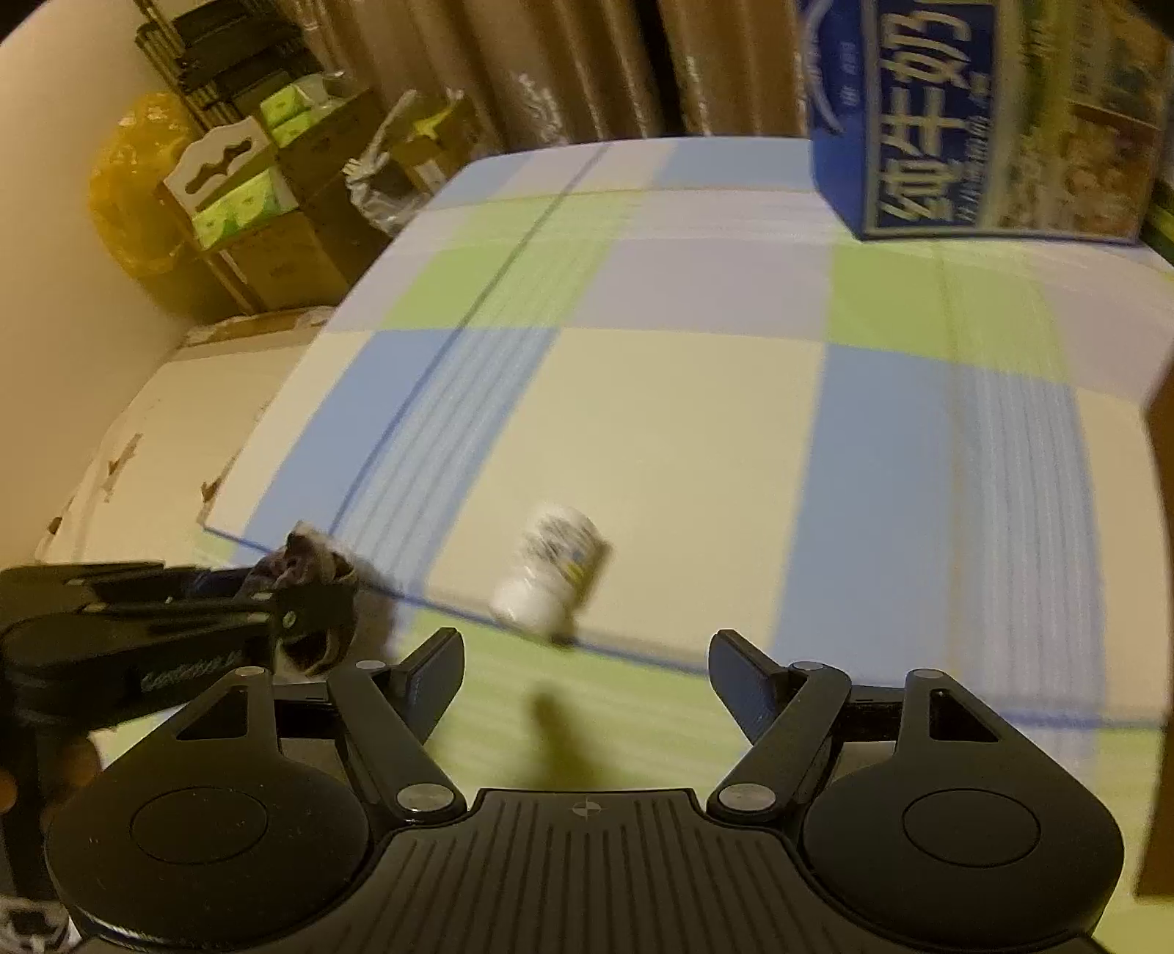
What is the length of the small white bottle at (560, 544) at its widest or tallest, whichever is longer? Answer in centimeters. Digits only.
4.9

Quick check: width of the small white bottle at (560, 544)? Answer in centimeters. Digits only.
2.7

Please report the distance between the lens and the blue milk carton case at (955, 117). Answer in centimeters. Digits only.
20.0

